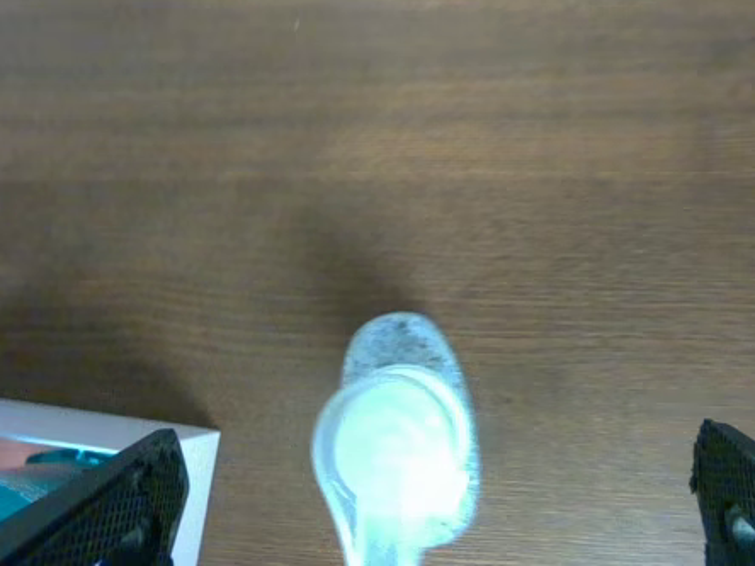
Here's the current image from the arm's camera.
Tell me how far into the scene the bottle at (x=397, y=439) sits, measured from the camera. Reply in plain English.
The distance between the lens and the bottle at (x=397, y=439) is 12.8 cm.
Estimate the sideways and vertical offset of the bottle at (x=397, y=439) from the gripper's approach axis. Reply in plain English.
To center the bottle at (x=397, y=439) on the tool axis, the gripper moves 0.5 cm to the left and 2.1 cm down.
